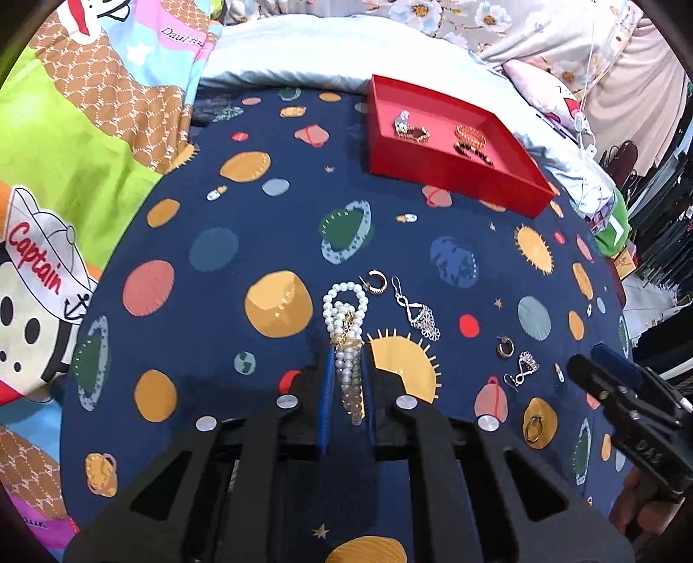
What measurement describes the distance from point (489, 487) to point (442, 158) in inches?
10.51

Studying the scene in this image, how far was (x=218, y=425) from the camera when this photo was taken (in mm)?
63

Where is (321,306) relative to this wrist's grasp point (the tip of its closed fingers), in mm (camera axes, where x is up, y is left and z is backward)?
(18, 17, -51)

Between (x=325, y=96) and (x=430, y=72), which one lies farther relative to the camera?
(x=430, y=72)

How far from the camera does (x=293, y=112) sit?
12.38 inches

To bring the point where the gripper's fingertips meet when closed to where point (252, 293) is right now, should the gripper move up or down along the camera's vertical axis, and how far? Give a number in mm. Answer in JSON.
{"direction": "up", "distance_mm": 26}

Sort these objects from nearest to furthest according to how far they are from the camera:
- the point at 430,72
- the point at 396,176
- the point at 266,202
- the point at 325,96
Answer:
the point at 266,202, the point at 396,176, the point at 325,96, the point at 430,72

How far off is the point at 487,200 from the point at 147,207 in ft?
1.22

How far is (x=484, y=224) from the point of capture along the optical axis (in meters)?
0.26

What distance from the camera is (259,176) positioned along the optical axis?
0.24 meters

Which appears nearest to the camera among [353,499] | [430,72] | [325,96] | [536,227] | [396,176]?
[353,499]

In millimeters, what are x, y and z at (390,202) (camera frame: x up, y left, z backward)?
(76, -41, -246)

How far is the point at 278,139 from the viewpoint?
273 millimetres

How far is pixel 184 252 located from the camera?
18.2 centimetres

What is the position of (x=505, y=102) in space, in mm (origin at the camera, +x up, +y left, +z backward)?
(509, -452, -529)

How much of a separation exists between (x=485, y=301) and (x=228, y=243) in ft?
0.72

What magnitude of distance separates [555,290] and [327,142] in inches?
12.43

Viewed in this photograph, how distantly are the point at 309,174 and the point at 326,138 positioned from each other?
7.8cm

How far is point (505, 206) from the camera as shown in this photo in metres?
0.28

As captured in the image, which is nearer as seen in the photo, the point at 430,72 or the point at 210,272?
the point at 210,272

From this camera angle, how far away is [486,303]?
8.24 inches

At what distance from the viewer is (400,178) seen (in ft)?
0.87

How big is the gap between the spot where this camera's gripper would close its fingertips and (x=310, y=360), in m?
0.04

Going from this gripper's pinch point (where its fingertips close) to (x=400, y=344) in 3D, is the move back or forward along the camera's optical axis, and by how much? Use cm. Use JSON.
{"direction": "forward", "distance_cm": 4.8}

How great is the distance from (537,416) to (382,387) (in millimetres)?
186

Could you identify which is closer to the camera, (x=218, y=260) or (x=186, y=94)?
(x=218, y=260)

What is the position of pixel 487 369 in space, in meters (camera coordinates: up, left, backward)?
(-0.069, -0.109, -0.179)
